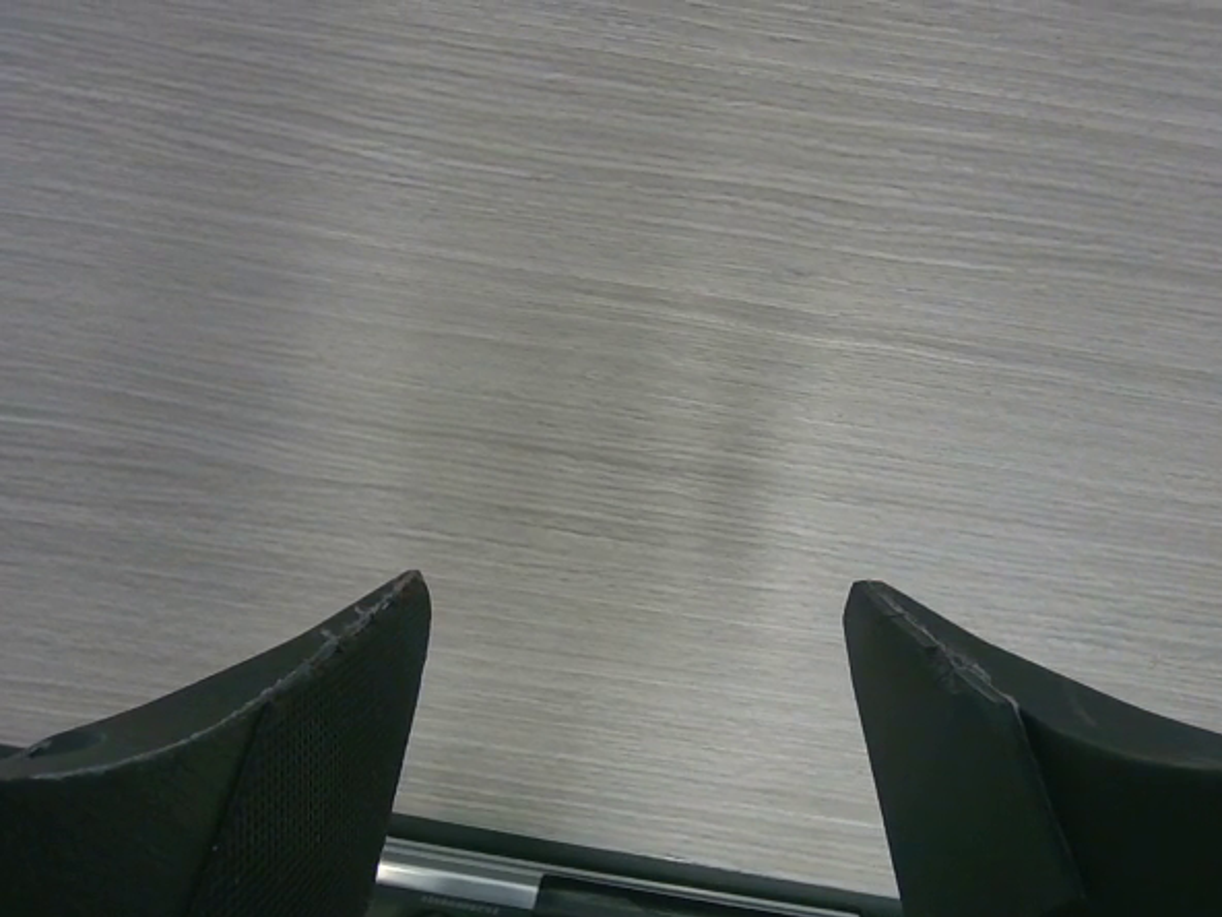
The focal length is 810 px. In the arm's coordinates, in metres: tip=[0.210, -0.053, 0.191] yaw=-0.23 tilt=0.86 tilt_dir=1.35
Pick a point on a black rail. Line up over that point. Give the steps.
Black rail: at (620, 878)
Where the gripper would land: (654, 537)
Offset right in the image ≈ -0.016 m
Offset up in the image ≈ -0.144 m
Image right, in the arm's axes = (cos(yaw), sin(yaw)) = (cos(-0.23), sin(-0.23)) = (0.974, -0.228)
Image up, in the arm's axes = (-sin(yaw), cos(yaw)) = (0.228, 0.974)
Move = offset right · image right + offset up · image up = -0.016 · (0.974, -0.228) + (-0.144) · (0.228, 0.974) = (-0.048, -0.137) m
New position = tip + move = (0.210, -0.053) + (-0.048, -0.137) = (0.162, -0.190) m
Distance to move = √((-0.048)² + (-0.137)²) = 0.145 m
Lined up already (within 0.02 m)? 0.145 ≥ 0.02, so no
